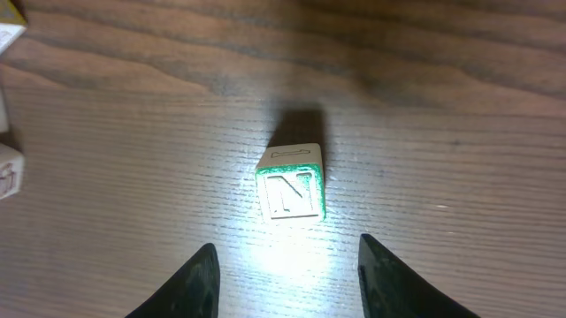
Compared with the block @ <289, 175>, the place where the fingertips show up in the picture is lower.
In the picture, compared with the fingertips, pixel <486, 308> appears lower.
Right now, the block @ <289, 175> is 42 mm from the gripper tips.
